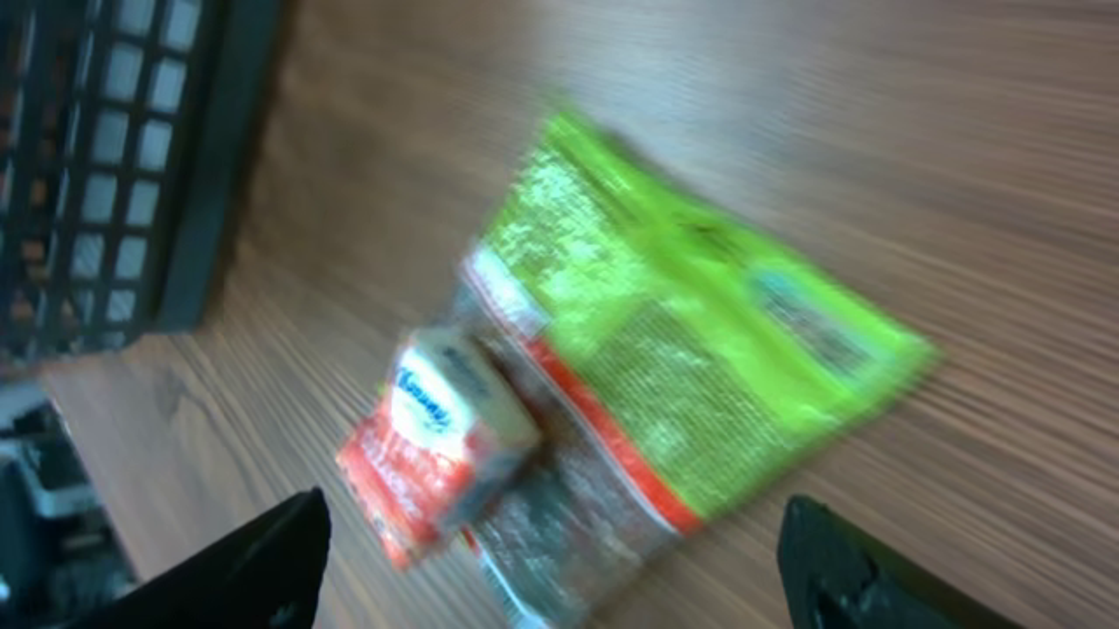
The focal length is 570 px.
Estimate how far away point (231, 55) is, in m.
0.345
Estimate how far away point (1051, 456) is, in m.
0.139
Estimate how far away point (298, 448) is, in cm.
33.0
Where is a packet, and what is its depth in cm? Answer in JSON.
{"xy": [432, 455], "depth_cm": 18.6}
